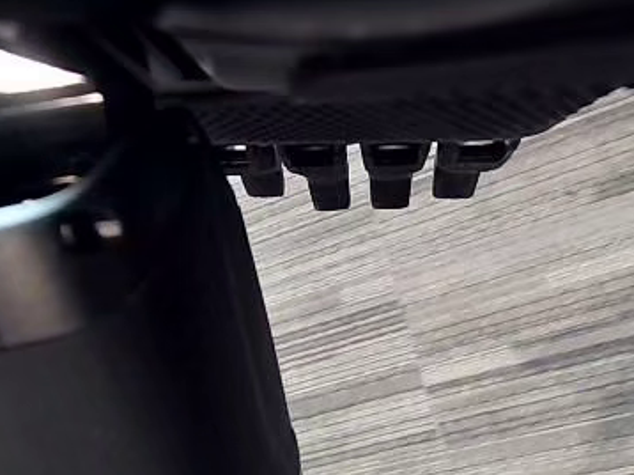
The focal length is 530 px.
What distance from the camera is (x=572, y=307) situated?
524 mm

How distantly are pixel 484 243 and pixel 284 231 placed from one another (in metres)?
0.23

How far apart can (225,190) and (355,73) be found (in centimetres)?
2.5

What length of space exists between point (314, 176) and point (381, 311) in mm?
475

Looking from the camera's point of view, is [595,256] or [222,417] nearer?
[222,417]

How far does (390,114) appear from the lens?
72mm

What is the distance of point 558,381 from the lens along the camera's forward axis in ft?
1.69

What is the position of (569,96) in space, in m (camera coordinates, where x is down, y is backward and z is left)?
(-0.018, -0.067, -0.032)

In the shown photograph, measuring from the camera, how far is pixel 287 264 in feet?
2.10

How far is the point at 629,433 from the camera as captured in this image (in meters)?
0.48

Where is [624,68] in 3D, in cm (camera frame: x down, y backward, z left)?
(-1.9, -6.0, -3.5)

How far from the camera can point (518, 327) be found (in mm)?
537

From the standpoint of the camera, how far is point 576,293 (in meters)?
0.53

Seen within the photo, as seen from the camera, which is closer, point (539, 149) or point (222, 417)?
point (222, 417)

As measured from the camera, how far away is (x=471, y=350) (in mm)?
548

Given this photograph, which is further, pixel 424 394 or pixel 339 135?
pixel 424 394

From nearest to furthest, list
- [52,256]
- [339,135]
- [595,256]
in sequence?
[52,256] → [339,135] → [595,256]

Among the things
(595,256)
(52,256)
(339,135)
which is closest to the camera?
(52,256)

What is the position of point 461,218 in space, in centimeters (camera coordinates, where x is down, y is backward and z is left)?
(-2.0, -57.9, -15.9)

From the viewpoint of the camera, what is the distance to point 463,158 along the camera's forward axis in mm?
117

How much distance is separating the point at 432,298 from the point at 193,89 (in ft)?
1.76

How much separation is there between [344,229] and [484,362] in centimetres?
21.4

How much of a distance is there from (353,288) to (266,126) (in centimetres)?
53.8
